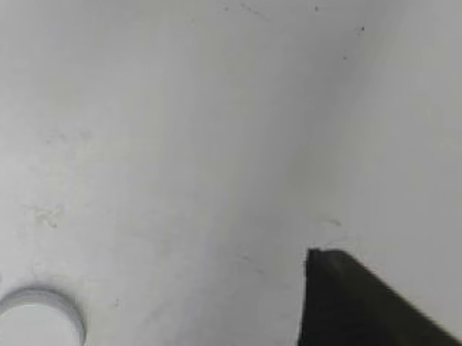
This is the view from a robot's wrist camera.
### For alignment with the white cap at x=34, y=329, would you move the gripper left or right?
Left, no doubt.

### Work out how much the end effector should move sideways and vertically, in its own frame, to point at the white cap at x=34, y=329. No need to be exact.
Shift 0.04 m to the left and 0.10 m down.

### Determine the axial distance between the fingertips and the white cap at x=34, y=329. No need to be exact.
Estimated 0.12 m.

